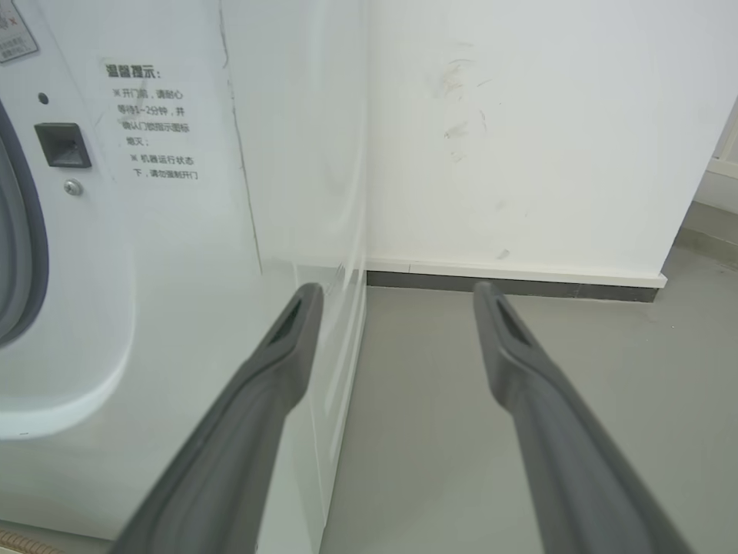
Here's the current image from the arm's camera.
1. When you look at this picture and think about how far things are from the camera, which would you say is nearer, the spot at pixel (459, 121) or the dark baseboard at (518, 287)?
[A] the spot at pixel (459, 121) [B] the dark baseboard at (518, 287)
[A] the spot at pixel (459, 121)
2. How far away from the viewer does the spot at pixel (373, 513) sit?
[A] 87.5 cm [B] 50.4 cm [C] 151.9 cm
[B] 50.4 cm
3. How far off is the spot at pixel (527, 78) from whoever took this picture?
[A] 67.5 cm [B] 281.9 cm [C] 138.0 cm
[A] 67.5 cm
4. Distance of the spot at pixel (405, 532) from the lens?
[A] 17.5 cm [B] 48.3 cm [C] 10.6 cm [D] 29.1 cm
[B] 48.3 cm
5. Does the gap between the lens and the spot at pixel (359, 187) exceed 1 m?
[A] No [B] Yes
[A] No
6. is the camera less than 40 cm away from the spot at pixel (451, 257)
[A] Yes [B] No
[B] No
